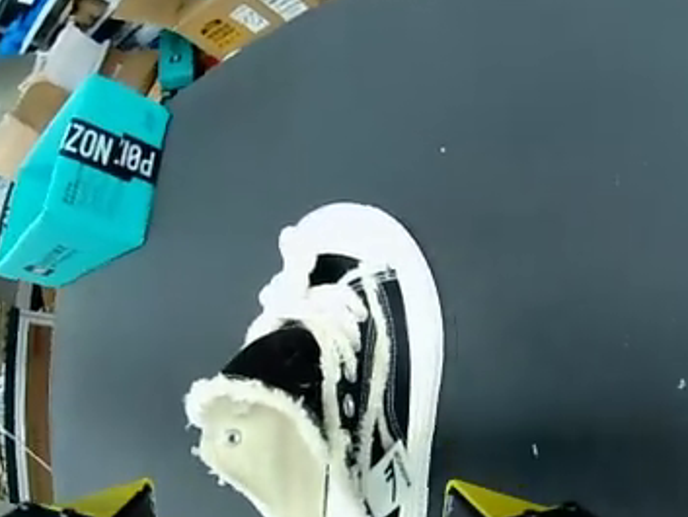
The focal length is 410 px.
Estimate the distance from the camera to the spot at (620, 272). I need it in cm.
20.0

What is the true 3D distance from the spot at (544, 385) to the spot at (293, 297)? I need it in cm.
15.1

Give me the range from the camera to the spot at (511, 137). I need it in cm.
26.1

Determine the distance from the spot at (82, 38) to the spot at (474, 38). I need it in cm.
197.2

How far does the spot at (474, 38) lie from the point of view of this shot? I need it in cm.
30.1

